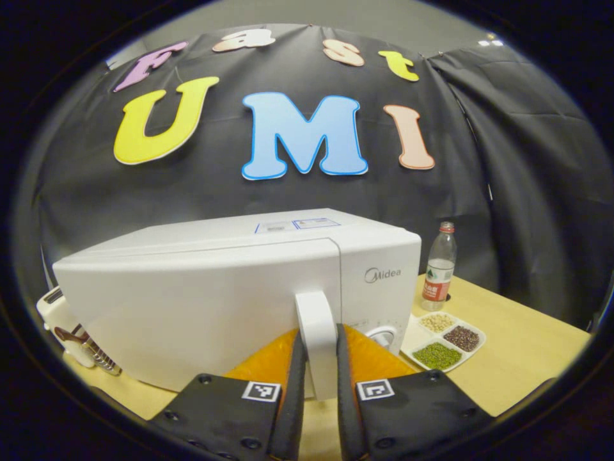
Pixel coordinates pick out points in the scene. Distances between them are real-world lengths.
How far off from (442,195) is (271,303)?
29.66 inches

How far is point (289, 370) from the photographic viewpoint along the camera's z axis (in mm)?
80

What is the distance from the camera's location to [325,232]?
0.589ft

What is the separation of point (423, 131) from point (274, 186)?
624mm

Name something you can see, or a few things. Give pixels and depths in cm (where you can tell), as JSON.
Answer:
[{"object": "white microwave oven", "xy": [239, 282], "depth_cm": 12.7}, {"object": "clear plastic bottle", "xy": [440, 267]}, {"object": "pale wooden table", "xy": [515, 358]}, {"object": "small white appliance", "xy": [60, 314]}, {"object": "upright white door handle", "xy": [316, 320], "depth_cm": 11.6}]

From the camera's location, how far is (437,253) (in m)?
0.370

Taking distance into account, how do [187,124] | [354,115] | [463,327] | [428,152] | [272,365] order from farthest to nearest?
[428,152]
[354,115]
[187,124]
[463,327]
[272,365]

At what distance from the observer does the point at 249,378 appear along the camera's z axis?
0.072 m

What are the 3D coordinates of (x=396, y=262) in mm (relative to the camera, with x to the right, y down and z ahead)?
(71, 29, 151)

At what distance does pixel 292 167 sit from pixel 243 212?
0.610 feet

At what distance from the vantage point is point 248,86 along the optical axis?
0.441 m

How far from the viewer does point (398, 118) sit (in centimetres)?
58.5

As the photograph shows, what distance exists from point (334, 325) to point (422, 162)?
725 mm

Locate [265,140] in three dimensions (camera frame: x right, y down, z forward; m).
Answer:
(-0.111, -0.269, 0.485)

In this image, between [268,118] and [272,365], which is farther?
[268,118]

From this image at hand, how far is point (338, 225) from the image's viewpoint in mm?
206

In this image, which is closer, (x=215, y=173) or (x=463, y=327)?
(x=463, y=327)

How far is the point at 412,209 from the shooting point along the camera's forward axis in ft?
1.996
